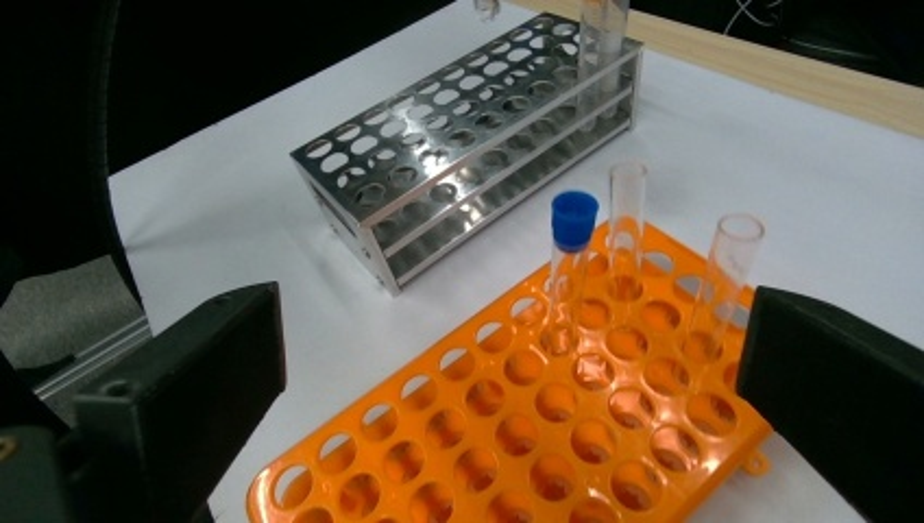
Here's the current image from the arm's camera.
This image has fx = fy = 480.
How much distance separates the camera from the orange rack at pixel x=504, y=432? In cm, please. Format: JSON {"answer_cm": 20.6}
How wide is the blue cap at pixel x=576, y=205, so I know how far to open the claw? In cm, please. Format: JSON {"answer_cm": 1.4}
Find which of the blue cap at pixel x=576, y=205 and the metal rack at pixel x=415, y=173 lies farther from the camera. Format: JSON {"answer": "metal rack"}
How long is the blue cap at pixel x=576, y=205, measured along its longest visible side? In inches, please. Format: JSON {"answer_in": 0.8}
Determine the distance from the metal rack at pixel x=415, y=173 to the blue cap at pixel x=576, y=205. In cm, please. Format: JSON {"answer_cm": 14.5}
